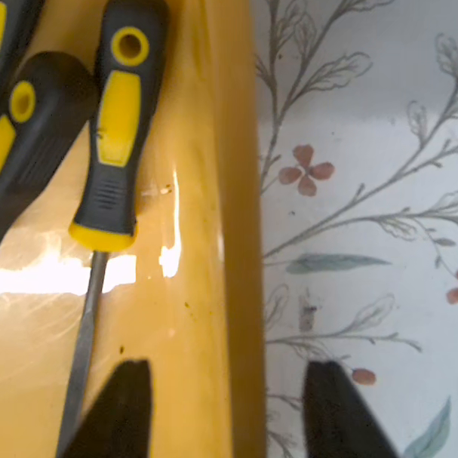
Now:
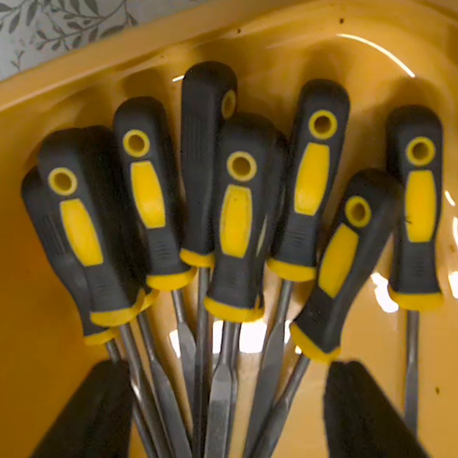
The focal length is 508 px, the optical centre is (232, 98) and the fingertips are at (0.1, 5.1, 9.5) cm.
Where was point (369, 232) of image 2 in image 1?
[28, 131]
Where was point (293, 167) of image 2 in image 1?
out of view
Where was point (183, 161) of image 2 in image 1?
out of view
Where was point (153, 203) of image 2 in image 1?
out of view
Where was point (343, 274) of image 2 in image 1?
out of view
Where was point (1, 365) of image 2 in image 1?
out of view
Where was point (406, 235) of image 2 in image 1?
[97, 153]
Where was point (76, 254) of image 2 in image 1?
out of view
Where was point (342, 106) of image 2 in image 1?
out of view
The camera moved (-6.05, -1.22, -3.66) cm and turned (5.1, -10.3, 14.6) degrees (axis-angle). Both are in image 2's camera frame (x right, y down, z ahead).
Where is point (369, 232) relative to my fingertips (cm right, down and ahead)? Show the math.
Match in image 1: (28, 131)
Lens distortion: small
With the camera's turn undone = (28, 131) rotated by (-5.1, 10.3, -14.6) degrees = (145, 211)
Disparity in x = 145 - 369 = -224 px
Pixels from centre = 145 - 232 = -87 px
Depth = (focal length · move right - pixels from centre · move ahead) / disparity = (508 · (-6.05) - (-87) · (-3.66)) / (-224) = (-3073.4 - 318.42) / (-224) = -3391.82 / (-224) = 15.1 cm
Right of the camera ≈ 4.1 cm
Down from the camera ≈ 3.7 cm
From the fingertips = (right, down, depth) - fingertips = (4.1, 3.7, 15.1) - (0.1, 5.1, 9.5) = (4.0, -1.4, 5.6) cm
Between the fingers? no
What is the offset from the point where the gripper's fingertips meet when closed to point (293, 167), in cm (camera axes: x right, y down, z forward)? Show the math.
Match in image 1: out of view, so can't triangulate
Estimated depth ≈ 16.1 cm
Right of the camera ≈ 1.9 cm
Down from the camera ≈ 2.0 cm
From the fingertips = (right, down, depth) - fingertips = (1.9, 2.0, 16.1) - (0.1, 5.1, 9.5) = (1.8, -3.1, 6.6) cm
Between the fingers? no
